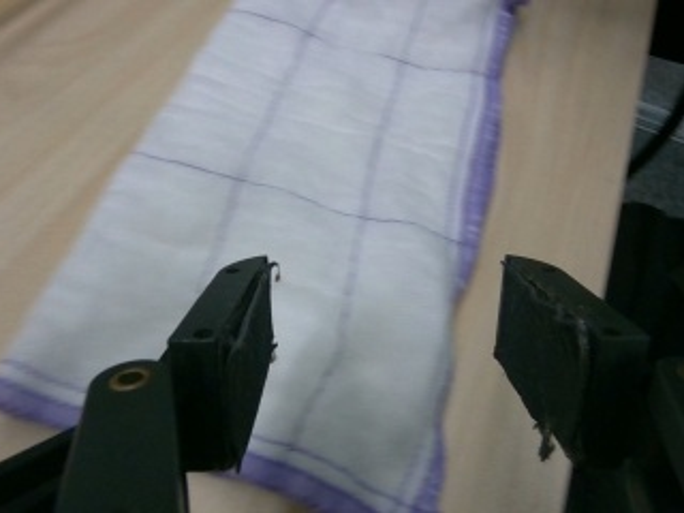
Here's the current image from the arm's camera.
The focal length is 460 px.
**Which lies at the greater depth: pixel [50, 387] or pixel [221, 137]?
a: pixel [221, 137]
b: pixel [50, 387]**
a

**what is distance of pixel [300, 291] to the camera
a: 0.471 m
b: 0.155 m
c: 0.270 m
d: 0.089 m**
b

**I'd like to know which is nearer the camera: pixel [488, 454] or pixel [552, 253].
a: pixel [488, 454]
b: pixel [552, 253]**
a

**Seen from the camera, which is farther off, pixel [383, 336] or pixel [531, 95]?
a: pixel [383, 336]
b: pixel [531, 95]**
b

